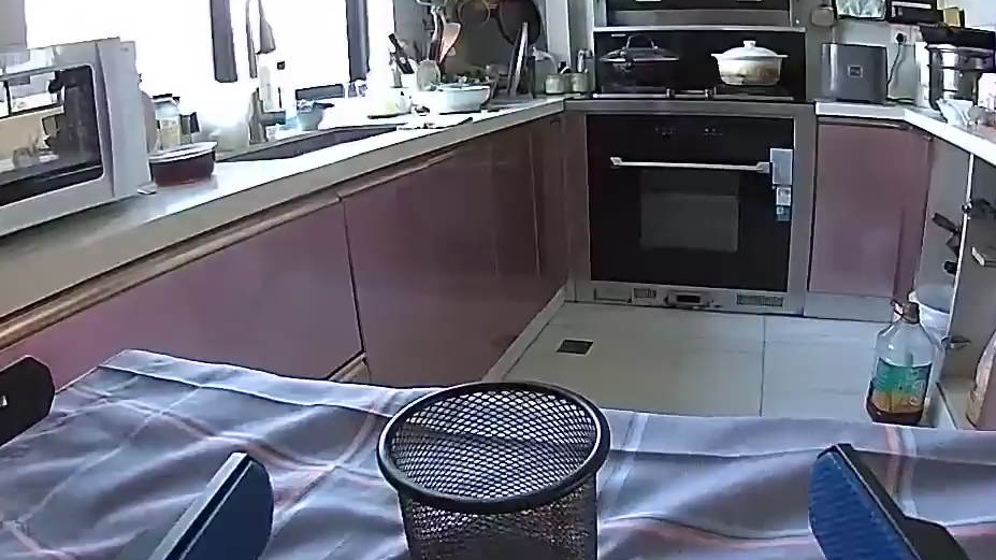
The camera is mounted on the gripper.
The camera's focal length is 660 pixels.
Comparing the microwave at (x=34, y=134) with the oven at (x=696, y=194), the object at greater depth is the oven.
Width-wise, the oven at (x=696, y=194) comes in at 2.7 feet.
